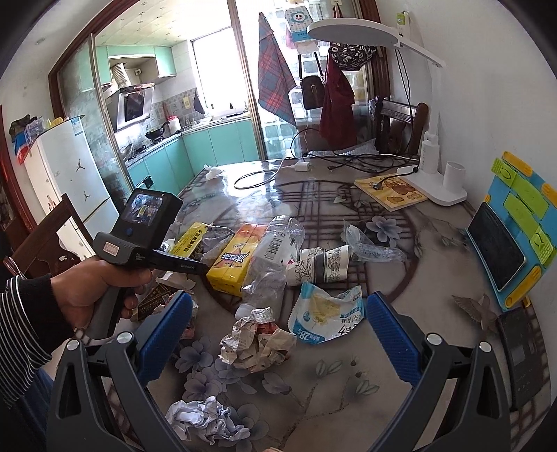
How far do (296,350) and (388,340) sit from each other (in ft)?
0.587

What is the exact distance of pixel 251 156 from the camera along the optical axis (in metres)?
2.717

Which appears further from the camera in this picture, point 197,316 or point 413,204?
point 413,204

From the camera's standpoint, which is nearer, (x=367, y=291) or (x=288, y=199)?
(x=367, y=291)

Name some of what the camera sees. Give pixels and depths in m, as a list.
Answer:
- crumpled printed paper [258, 344]: 0.208 m

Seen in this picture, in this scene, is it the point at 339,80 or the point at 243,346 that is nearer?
the point at 243,346

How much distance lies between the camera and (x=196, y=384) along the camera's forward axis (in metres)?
0.204

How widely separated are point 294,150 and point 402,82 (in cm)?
76.4

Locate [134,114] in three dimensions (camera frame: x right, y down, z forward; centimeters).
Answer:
(-192.1, -159.3, 202.1)

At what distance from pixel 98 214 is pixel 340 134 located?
1937 mm

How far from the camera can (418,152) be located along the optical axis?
0.638 meters

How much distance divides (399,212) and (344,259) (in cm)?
23.4

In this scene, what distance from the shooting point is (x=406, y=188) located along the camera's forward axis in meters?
0.472

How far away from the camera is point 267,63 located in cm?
86.4

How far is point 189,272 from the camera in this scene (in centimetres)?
28.6

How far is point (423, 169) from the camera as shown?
48.7 centimetres

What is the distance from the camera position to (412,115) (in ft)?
1.912

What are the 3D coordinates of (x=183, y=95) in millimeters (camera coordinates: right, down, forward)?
(-1521, -2213, 2627)
